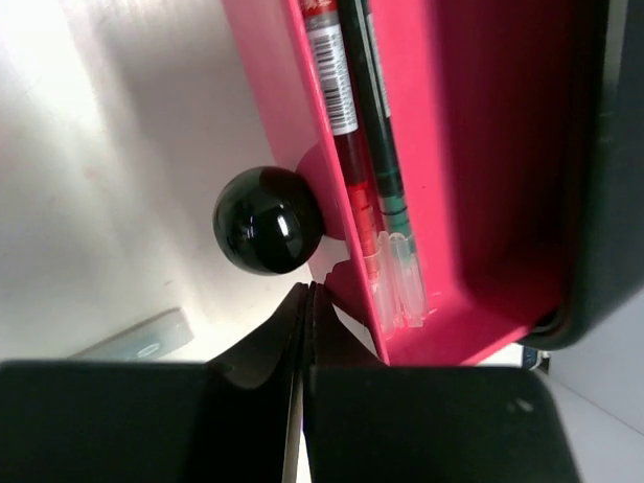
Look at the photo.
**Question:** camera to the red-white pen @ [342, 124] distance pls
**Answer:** Approx. 0.119 m

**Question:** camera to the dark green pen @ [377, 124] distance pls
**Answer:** Approx. 0.128 m

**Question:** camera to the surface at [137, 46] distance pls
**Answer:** Approx. 0.208 m

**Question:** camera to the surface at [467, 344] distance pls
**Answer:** Approx. 0.164 m

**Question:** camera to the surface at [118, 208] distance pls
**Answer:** Approx. 0.227 m

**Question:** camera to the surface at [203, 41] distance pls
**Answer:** Approx. 0.222 m

